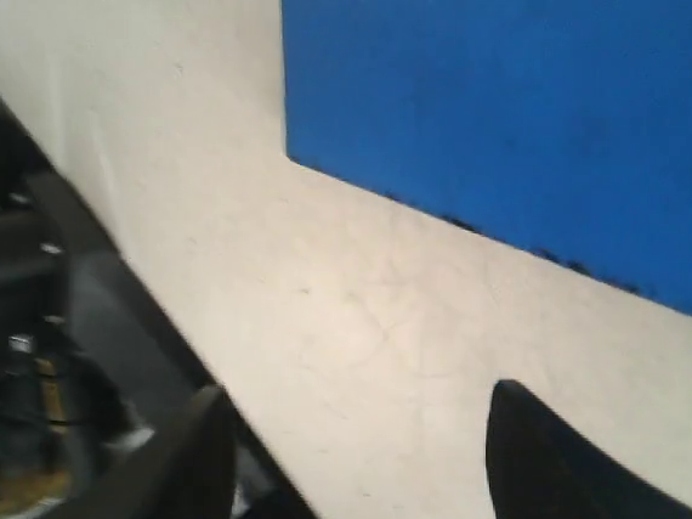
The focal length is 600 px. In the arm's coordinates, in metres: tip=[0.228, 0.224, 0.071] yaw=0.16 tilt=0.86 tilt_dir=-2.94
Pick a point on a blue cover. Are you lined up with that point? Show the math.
Blue cover: at (567, 128)
Going straight down, the gripper lands at: (577, 318)
Offset right in the picture ≈ -0.009 m
Offset up in the picture ≈ 0.053 m
Picture right, in the arm's axes = (cos(yaw), sin(yaw)) = (cos(0.16), sin(0.16)) = (0.987, 0.159)
Picture up, in the arm's axes = (-sin(yaw), cos(yaw)) = (-0.159, 0.987)
Move = offset right × picture right + offset up × picture up = -0.009 × (0.987, 0.159) + 0.053 × (-0.159, 0.987) = (-0.017, 0.051) m
Goal = tip + move = (0.228, 0.224) + (-0.017, 0.051) = (0.211, 0.275) m
Distance to move = √((-0.017)² + 0.051²) = 0.054 m
Lined up (within 0.02 m)? 0.054 ≥ 0.02, so no
